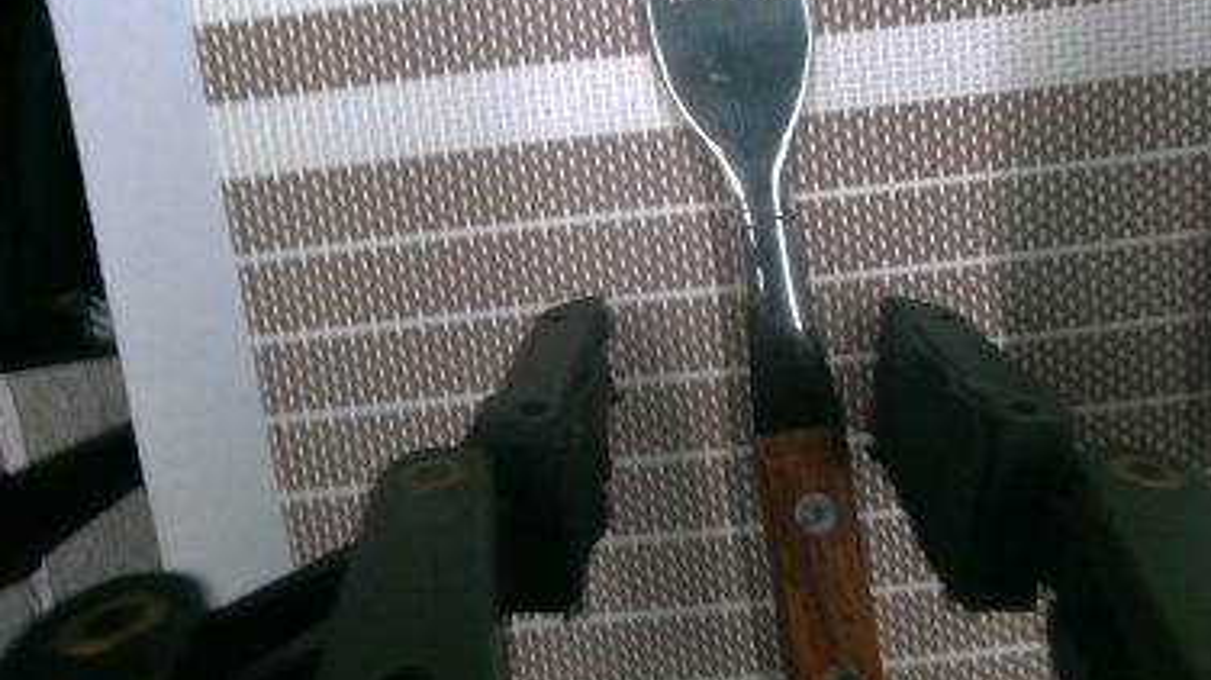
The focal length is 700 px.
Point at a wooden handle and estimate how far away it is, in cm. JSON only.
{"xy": [826, 620], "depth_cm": 10.4}
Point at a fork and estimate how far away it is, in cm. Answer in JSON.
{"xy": [726, 17], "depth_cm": 10.1}
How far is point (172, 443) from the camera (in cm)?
11.0
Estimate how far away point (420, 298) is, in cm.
10.8
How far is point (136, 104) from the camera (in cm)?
10.3
